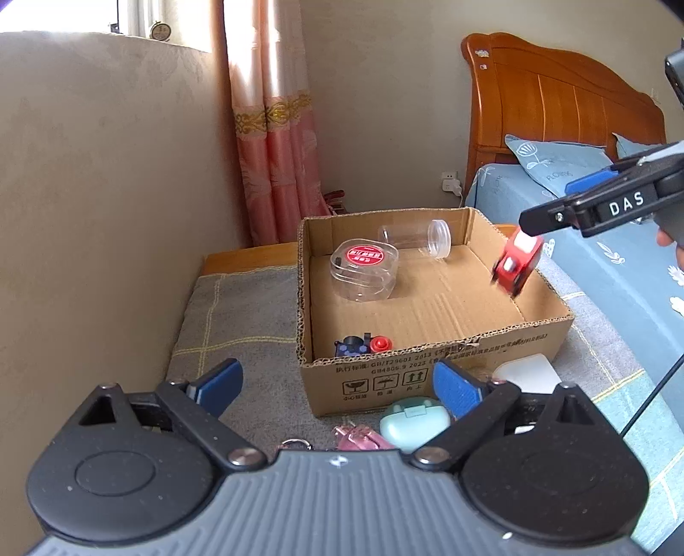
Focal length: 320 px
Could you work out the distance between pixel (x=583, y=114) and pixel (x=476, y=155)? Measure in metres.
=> about 0.739 m
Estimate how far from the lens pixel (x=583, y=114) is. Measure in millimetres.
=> about 1078 mm
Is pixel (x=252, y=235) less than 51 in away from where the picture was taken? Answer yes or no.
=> yes
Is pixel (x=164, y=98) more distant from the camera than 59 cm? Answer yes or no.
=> no
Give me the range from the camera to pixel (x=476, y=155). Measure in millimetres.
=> about 1201 mm
